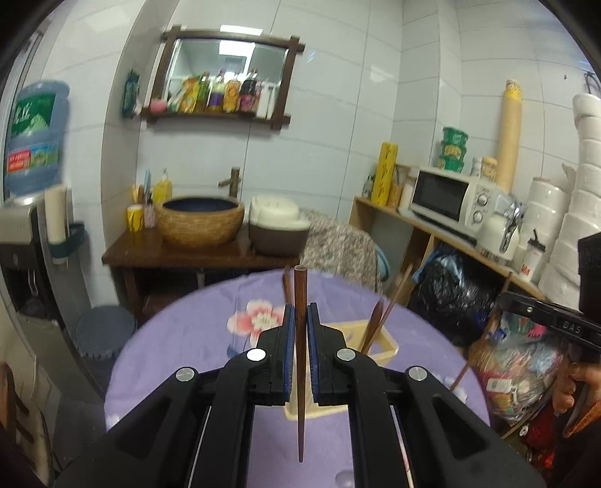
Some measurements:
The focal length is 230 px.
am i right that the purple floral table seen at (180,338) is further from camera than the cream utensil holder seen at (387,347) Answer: Yes
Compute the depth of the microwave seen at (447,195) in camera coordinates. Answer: That's 33.7 inches.
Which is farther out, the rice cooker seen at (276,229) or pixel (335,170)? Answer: That would be pixel (335,170).
